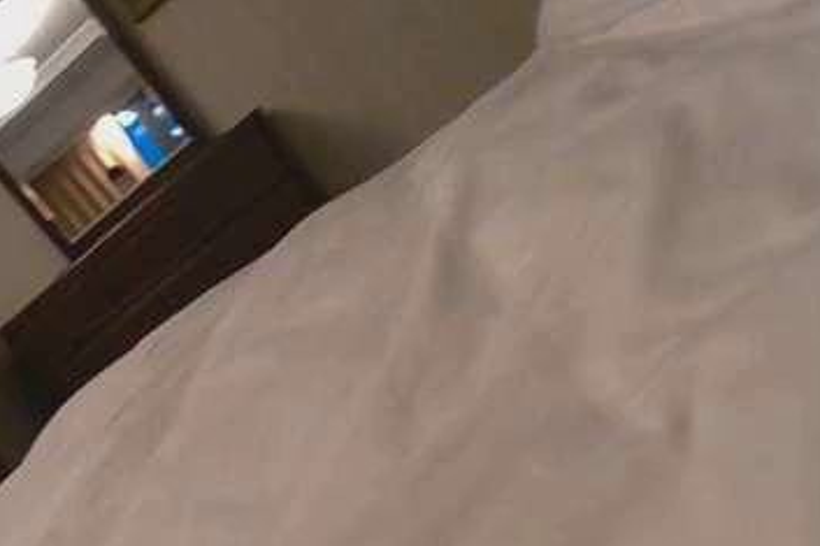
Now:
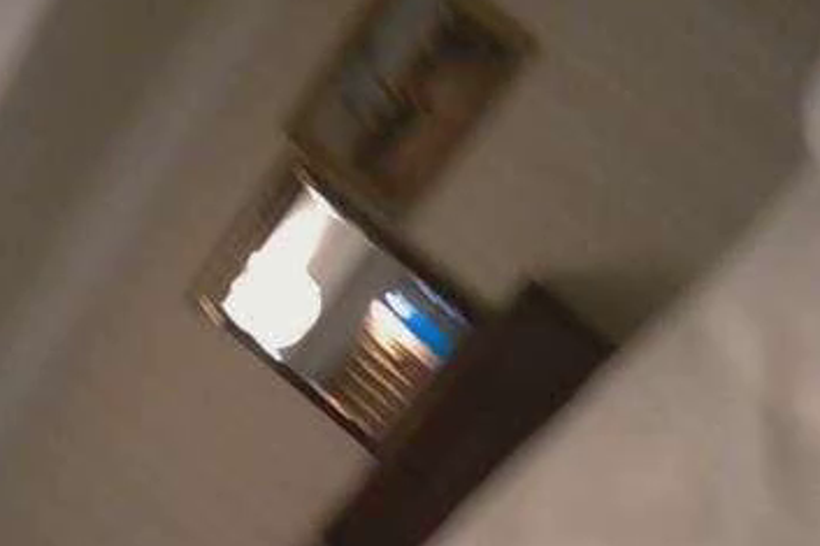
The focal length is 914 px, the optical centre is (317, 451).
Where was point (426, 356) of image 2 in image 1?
[139, 168]
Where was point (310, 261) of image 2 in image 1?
[32, 33]
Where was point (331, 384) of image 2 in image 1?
[33, 178]
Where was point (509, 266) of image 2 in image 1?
[243, 92]
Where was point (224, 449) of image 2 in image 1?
out of view
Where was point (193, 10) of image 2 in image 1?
out of view
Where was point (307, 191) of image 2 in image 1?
out of view
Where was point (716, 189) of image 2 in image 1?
[450, 65]
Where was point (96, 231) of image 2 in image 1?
out of view
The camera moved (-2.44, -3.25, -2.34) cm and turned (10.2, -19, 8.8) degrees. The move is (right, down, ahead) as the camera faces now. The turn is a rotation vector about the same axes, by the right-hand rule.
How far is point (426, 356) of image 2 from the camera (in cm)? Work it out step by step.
In image 1: (139, 168)
Lens distortion: small
Without the rotation = (139, 168) rotated by (-10.2, 19, -8.8) degrees = (419, 348)
Parallax in y = 348 - 356 = -8 px, too small to triangulate
Depth ≈ 346.8 cm
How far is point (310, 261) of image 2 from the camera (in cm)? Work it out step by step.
In image 1: (32, 33)
Lens distortion: small
Without the rotation = (32, 33) rotated by (-10.2, 19, -8.8) degrees = (309, 254)
Parallax in y = 254 - 261 = -7 px, too small to triangulate
Depth ≈ 352.6 cm
